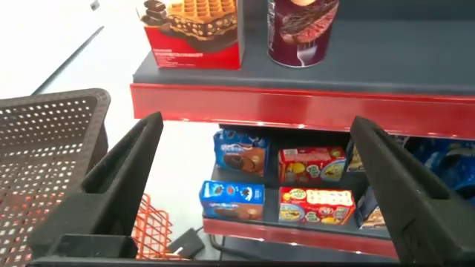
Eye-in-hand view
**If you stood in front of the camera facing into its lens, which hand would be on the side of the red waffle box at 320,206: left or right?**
left

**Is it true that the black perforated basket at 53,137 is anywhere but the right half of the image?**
yes

